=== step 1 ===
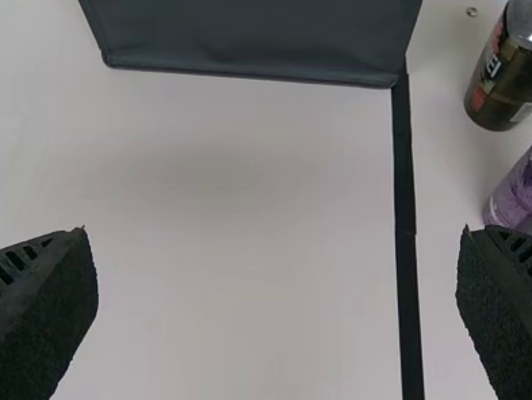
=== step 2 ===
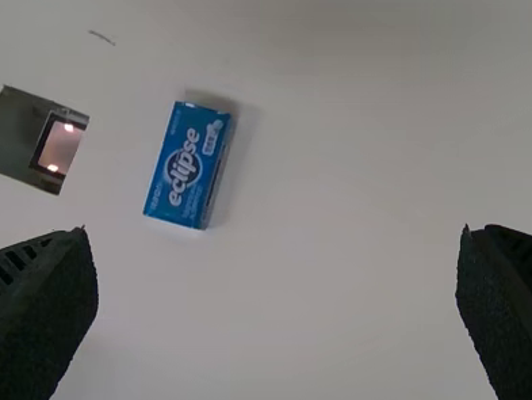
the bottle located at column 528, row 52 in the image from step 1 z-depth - 0.414 m
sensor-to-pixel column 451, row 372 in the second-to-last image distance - 0.413 m
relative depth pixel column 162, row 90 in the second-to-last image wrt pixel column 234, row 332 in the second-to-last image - 0.107 m
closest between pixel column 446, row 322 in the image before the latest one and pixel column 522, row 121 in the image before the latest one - Pixel column 446, row 322 in the image before the latest one
